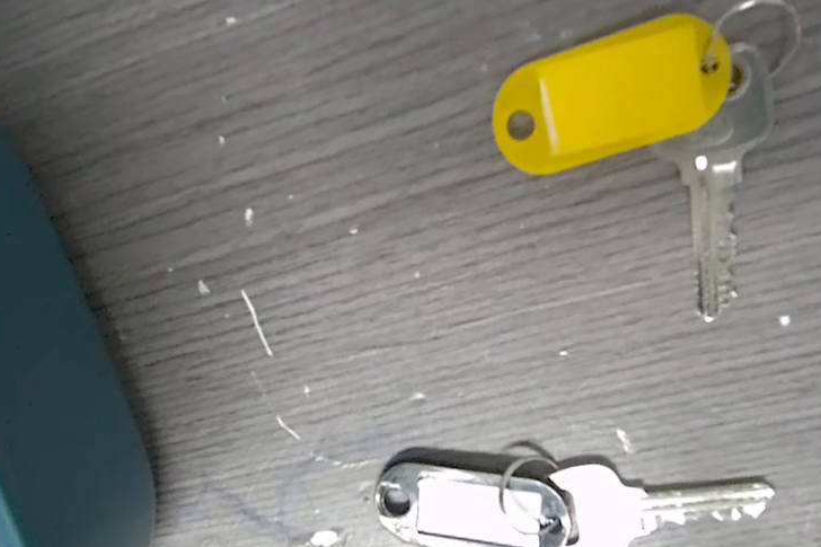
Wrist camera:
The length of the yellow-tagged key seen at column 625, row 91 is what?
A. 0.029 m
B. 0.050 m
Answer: B
